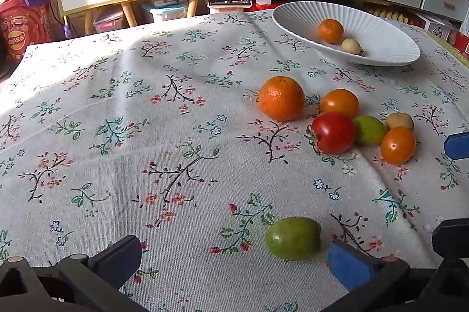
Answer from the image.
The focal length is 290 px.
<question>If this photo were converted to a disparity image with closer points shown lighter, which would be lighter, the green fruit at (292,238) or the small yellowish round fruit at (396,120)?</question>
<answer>The green fruit</answer>
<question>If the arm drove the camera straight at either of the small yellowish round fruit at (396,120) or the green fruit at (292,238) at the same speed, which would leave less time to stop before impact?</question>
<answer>The green fruit</answer>
